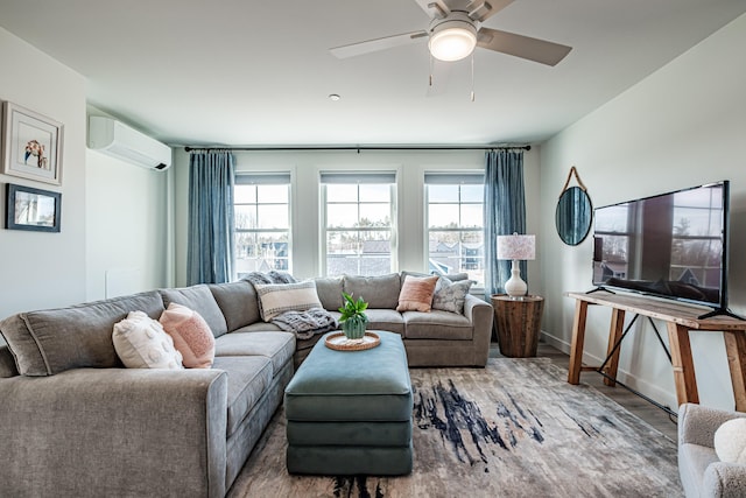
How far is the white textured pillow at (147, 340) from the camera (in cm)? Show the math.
Opposite edges: (112, 339), (173, 340)
Physical span ≈ 29.7 cm
Apparent span = √((173 − 112)² + (340 − 339)²) = 61 px
Focal length ≈ 360 px
Depth = focal length × physical span / apparent span = 360 × 29.7 / 61 = 175.3 cm
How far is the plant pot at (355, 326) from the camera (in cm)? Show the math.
Opposite edges: (340, 325), (367, 325)
Physical span ≈ 19.0 cm
Apparent span = 367 − 340 = 27 px
Depth = focal length × physical span / apparent span = 360 × 19.0 / 27 = 253.3 cm
